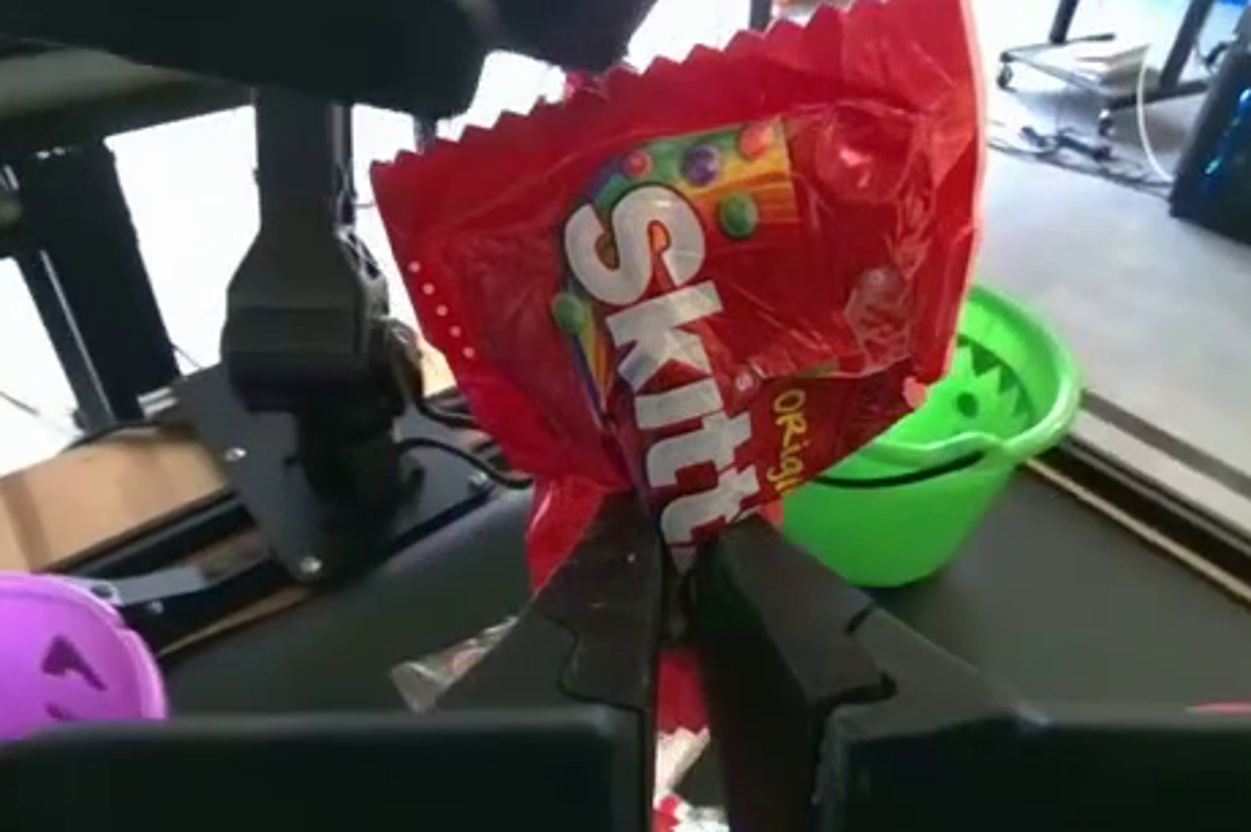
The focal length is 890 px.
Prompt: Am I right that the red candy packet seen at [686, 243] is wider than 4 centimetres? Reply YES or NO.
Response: YES

